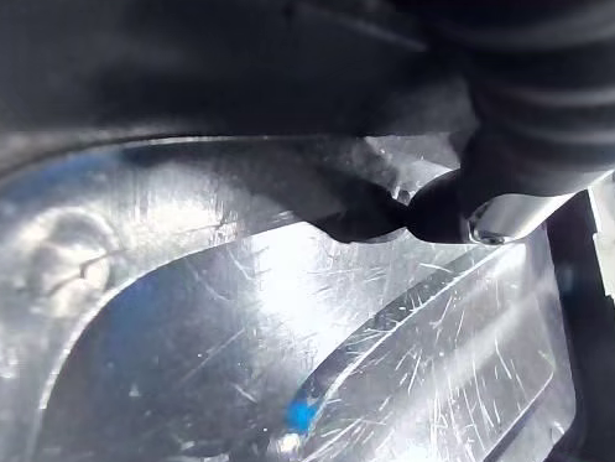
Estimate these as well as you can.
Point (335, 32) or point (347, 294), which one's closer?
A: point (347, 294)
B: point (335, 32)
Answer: B
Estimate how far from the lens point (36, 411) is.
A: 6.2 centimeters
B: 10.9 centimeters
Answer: A
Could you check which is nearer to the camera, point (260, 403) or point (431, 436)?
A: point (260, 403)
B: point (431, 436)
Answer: A
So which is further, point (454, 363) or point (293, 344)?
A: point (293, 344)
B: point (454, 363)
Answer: B
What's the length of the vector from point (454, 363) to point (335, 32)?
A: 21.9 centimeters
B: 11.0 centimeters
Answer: B
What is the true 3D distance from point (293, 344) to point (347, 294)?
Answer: 2.0 centimeters
